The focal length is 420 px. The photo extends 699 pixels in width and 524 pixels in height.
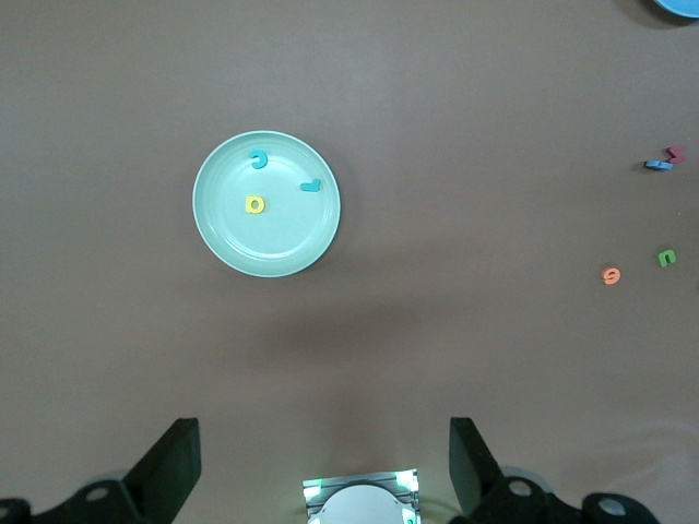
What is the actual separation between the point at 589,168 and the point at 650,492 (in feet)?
1.96

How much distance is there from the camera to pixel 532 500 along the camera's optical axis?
0.325 feet

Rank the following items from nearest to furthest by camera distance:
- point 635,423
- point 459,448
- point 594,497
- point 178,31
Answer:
point 594,497 < point 459,448 < point 178,31 < point 635,423

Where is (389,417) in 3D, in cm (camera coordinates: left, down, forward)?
(-5.9, 24.5, 68.6)

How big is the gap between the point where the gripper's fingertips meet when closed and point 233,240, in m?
0.47

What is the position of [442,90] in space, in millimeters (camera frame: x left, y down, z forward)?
(-122, -239, 570)

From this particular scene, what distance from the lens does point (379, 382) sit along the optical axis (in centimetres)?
67.0

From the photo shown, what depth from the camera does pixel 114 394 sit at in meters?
0.65

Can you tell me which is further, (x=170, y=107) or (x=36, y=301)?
(x=36, y=301)

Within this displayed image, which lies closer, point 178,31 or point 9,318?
point 178,31

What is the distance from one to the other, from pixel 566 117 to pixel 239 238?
19.21 inches

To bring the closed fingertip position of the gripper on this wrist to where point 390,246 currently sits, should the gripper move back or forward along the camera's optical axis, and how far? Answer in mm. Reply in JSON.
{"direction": "forward", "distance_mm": 454}

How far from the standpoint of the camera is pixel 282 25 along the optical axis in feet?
1.77

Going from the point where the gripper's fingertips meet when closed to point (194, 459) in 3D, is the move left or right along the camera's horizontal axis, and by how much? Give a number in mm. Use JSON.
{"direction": "left", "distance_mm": 45}

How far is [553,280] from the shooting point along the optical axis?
64.4 centimetres

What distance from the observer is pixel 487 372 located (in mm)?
675

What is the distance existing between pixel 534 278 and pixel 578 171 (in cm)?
16.7

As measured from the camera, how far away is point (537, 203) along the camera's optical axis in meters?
0.61

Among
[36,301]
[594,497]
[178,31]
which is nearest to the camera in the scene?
[594,497]

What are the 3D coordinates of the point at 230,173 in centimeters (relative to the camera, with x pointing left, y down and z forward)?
(16.6, -12.8, 57.6)

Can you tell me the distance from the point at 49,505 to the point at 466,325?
2.426ft

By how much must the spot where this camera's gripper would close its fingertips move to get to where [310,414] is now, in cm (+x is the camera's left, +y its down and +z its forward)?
(5.7, 17.4, 51.3)

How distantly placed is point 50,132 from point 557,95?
68.6 centimetres

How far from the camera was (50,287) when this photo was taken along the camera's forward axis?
606 mm

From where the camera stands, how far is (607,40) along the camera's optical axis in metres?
0.57

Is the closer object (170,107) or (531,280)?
(170,107)

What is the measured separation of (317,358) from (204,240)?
243 millimetres
